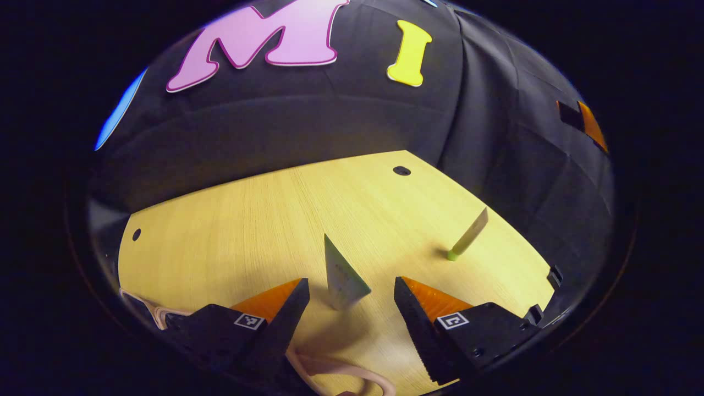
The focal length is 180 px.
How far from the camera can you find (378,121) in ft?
1.536

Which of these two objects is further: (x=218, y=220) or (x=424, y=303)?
(x=218, y=220)

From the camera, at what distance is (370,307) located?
0.205 metres

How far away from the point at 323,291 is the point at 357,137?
457 millimetres

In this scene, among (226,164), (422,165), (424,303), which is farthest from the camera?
(422,165)

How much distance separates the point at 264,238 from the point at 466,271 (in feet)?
1.250

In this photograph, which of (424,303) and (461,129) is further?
(461,129)

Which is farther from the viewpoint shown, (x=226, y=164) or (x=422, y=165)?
(x=422, y=165)

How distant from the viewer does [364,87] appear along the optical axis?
0.354 meters

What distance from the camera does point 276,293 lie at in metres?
0.109

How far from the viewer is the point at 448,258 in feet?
0.910

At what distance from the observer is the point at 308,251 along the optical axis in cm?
27.7

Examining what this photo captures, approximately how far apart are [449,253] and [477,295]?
11.4cm

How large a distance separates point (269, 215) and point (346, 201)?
6.56 inches

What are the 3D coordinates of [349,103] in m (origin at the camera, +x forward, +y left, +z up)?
(0.381, 0.005, 0.282)

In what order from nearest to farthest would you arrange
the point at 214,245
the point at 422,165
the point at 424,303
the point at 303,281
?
the point at 424,303
the point at 303,281
the point at 214,245
the point at 422,165

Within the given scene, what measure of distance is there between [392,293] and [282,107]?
1.490 ft

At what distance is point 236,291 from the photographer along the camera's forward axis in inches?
7.53

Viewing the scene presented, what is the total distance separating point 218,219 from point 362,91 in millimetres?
485

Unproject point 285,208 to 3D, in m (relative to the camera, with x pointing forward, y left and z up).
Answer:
(0.351, 0.140, -0.018)

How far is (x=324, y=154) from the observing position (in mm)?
484

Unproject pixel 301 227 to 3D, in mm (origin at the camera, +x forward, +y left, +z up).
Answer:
(316, 93, -56)

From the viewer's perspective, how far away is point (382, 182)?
45.7 cm
